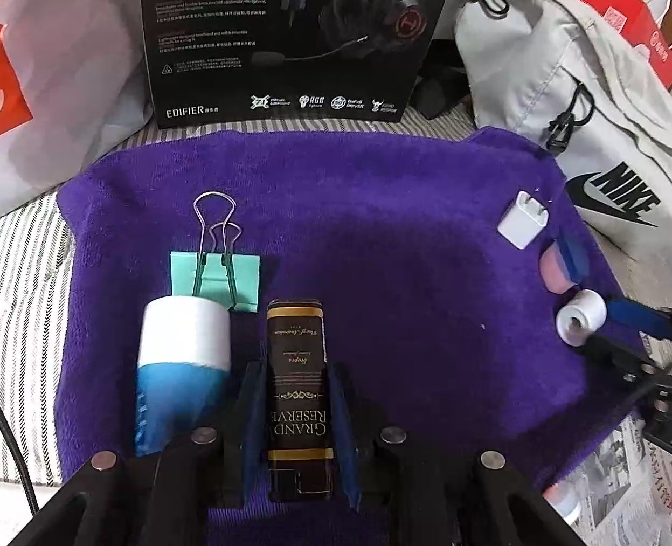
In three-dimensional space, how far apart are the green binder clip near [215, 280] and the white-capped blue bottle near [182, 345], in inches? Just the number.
1.7
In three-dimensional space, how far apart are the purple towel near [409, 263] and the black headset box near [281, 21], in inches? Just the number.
7.0
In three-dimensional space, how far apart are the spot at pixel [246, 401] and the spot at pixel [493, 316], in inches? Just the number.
5.9
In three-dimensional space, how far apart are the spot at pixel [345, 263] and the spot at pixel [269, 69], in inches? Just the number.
5.9
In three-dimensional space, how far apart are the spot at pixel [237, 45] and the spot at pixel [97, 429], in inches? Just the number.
9.0
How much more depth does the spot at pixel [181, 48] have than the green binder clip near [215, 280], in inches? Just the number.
1.0
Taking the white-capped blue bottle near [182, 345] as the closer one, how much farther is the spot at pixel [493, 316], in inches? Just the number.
3.0
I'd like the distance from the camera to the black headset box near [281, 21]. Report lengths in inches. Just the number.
6.6
